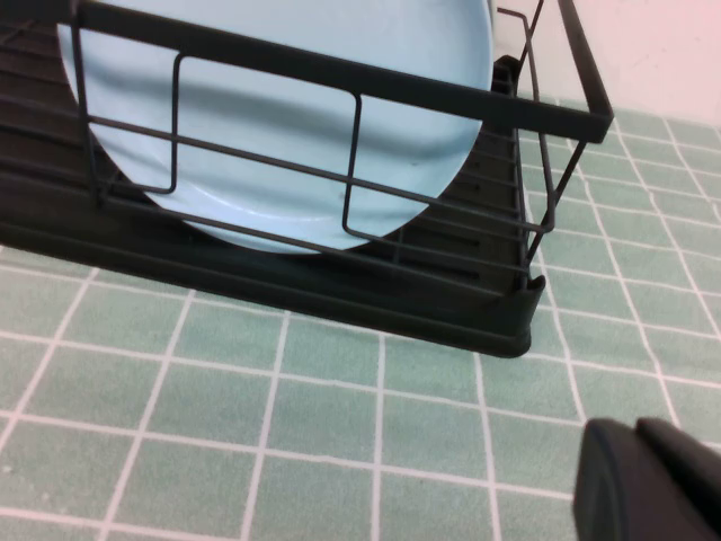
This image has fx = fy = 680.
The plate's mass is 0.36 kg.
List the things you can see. A plate, a black rack and a tiled surface, with part of the gripper at the edge.
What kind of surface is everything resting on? It is a green tiled surface with pale grout lines.
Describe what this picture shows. A pale plate sits in a black dish rack on a green tiled surface, with a dark part of the gripper at the lower right.
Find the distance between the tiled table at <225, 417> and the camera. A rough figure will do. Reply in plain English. Close to 12 inches.
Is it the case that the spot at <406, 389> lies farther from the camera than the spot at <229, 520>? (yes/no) yes
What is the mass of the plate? 0.36 kg
